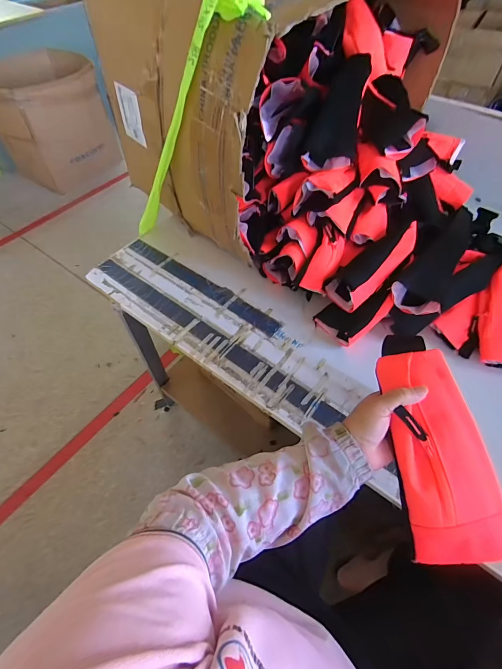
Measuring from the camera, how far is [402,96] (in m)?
0.746

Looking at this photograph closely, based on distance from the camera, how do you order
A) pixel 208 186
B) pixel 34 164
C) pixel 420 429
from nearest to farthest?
pixel 420 429 → pixel 208 186 → pixel 34 164

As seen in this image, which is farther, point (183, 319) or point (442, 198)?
point (442, 198)

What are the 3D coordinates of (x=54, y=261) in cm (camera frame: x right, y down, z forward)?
(-109.9, -40.7, 183.3)

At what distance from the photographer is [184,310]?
0.704m

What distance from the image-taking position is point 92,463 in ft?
4.010

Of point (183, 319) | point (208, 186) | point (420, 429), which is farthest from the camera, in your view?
point (183, 319)

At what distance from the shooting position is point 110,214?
203.8 cm

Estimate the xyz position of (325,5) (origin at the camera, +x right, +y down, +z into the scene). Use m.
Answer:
(0.098, -0.431, 0.436)

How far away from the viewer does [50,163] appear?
6.639 ft

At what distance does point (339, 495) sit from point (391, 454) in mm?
81

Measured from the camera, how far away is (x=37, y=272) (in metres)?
1.779

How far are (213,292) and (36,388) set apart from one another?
1.096 m

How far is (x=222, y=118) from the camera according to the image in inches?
19.81

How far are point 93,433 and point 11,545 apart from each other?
0.409m

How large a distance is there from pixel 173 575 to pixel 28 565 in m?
1.202

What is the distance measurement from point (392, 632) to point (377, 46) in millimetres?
1140

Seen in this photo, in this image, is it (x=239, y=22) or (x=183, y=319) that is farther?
(x=183, y=319)

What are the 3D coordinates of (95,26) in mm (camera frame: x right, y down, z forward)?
(-309, -613, 660)

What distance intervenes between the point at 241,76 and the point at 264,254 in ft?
0.985

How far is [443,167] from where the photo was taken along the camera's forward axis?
2.479 feet

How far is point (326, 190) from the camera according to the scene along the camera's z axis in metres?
0.579

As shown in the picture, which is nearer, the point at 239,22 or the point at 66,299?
the point at 239,22
